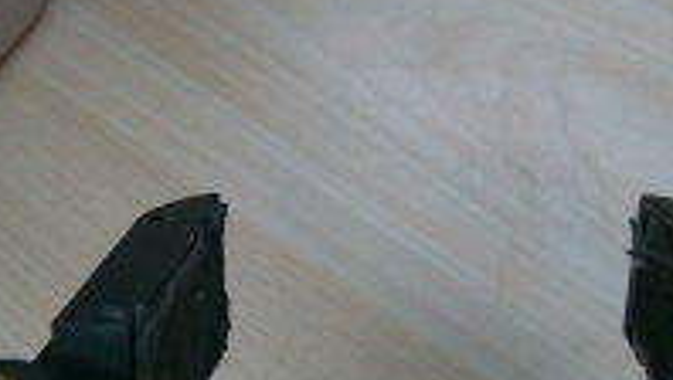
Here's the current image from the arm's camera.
how far away is the spot at [236, 300] from the camera in this shot
(Unit: cm) Leave out the unit. 16.3
What is the distance between the camera and the spot at [144, 110] (cm)? Leave out the unit. 17.9
Which lies at the greater depth: the spot at [283, 307] or the spot at [219, 1]? spot at [219, 1]
Estimate depth: the spot at [32, 256]. (Unit: cm) Leave out the unit. 17.0
